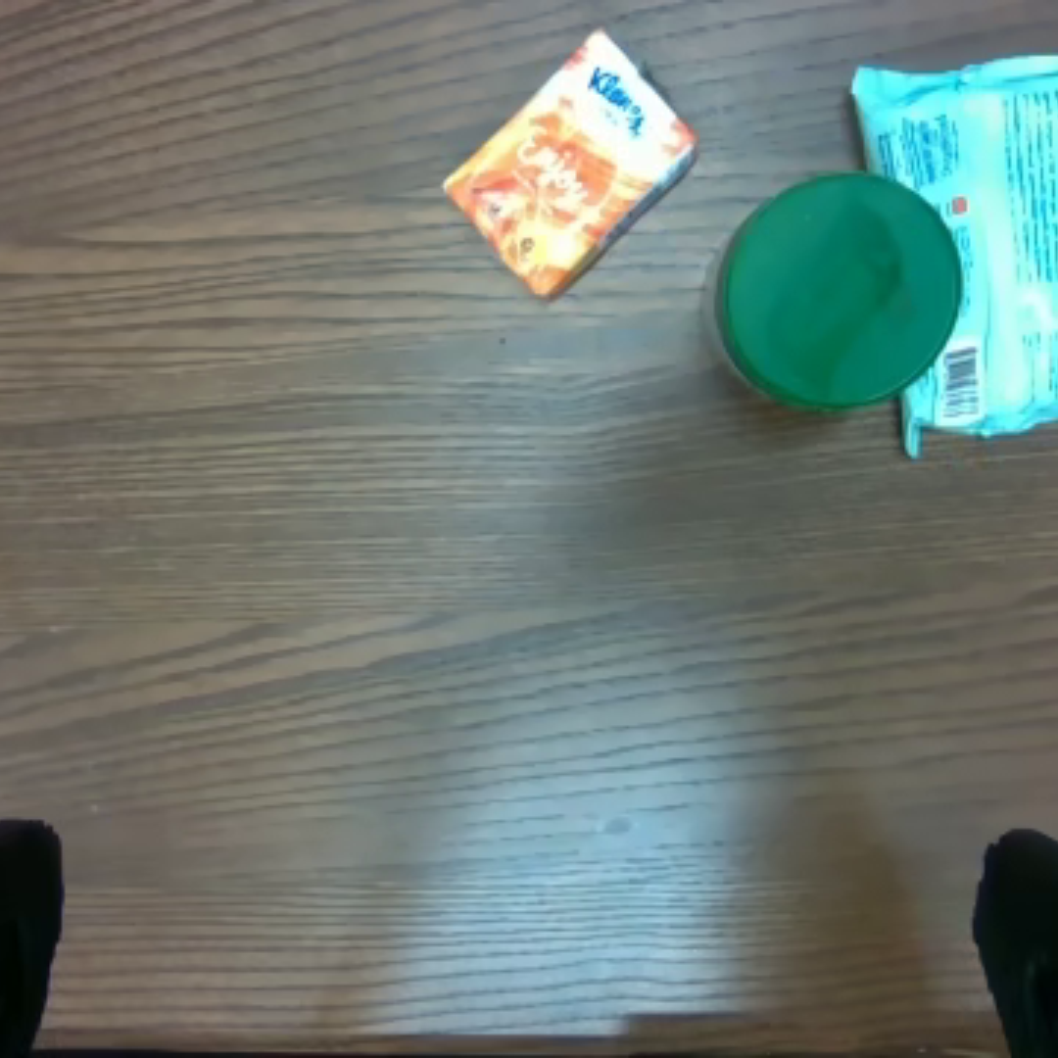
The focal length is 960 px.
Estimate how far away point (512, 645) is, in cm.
38.4
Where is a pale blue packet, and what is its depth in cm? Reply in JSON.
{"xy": [983, 133], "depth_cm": 30.1}
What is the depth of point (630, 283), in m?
0.352
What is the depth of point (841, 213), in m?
0.260
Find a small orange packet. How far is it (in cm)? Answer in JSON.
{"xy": [583, 160], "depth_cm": 32.0}
